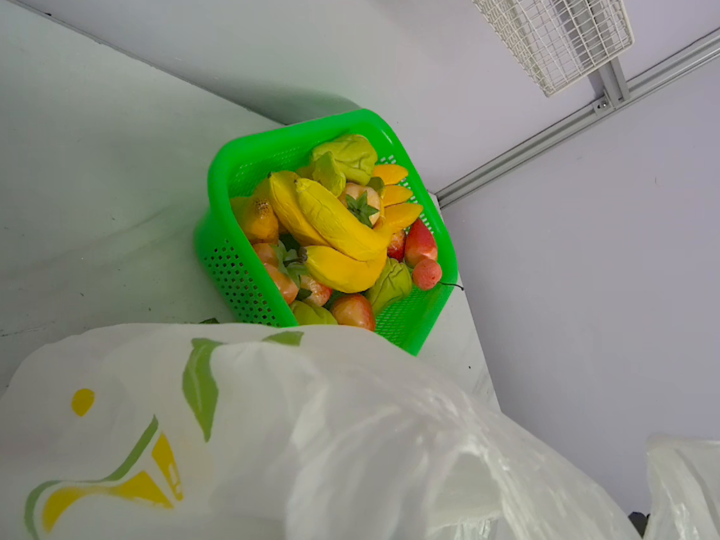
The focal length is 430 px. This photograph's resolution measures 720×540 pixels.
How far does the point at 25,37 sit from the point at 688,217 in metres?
0.91

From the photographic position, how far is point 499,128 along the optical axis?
2.620ft

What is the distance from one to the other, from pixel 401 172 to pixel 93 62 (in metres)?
0.38

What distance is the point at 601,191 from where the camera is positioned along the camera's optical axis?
2.578 ft

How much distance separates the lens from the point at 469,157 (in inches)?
34.36

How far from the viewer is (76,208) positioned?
1.189 feet

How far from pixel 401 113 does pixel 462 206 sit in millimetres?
344

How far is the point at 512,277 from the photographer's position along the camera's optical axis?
34.84 inches

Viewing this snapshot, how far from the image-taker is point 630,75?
726 mm

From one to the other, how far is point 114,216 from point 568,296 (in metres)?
0.75

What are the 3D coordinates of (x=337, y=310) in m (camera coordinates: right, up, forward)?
(-0.024, -0.043, 0.498)

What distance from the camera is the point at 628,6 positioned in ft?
1.87

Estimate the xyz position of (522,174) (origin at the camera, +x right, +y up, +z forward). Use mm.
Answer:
(343, 188, 886)

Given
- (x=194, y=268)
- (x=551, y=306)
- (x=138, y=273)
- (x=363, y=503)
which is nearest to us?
(x=363, y=503)

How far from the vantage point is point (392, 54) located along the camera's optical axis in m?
0.56

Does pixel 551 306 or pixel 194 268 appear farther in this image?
pixel 551 306

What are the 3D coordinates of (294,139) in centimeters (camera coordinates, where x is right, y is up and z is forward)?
(-6.6, 12.6, 44.9)

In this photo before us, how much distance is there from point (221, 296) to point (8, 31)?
266 millimetres

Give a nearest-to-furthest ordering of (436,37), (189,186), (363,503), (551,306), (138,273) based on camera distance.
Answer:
(363,503) → (138,273) → (189,186) → (436,37) → (551,306)

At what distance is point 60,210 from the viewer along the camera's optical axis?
1.157ft

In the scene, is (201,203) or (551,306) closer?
(201,203)

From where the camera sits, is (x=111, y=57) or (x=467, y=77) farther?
(x=467, y=77)

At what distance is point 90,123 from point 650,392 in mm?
868
